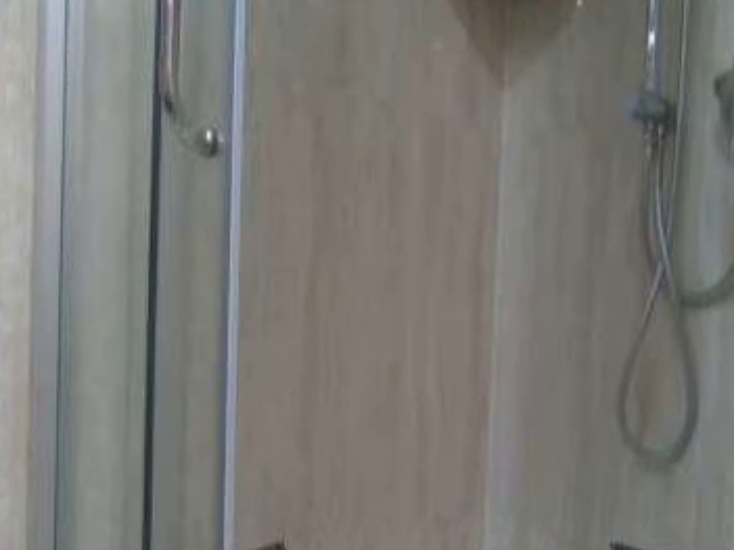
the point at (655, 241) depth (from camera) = 107 cm
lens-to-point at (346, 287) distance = 119 cm
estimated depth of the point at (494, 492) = 129 cm
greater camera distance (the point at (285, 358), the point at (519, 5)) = The point at (519, 5)
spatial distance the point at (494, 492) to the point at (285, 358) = 47 cm
